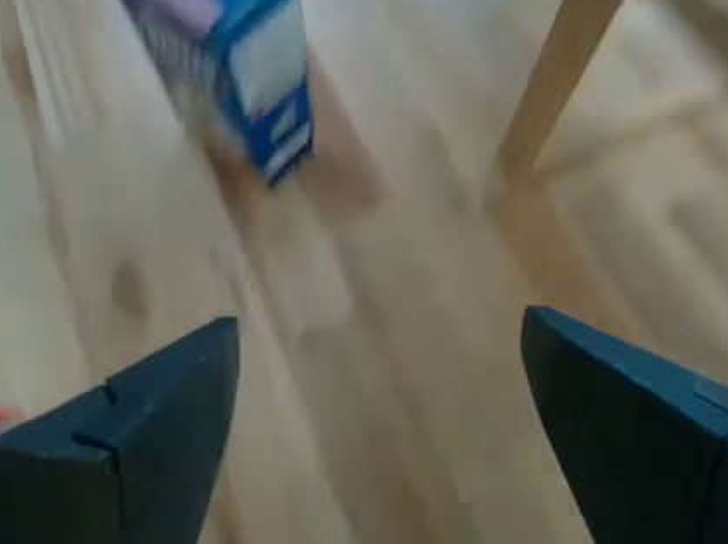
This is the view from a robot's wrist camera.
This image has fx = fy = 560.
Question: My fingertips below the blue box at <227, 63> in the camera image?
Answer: Yes

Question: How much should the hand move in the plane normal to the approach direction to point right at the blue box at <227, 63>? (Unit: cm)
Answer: 5.3cm to the left / 4.1cm up

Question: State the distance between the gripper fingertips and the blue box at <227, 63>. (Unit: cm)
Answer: Around 15.7cm

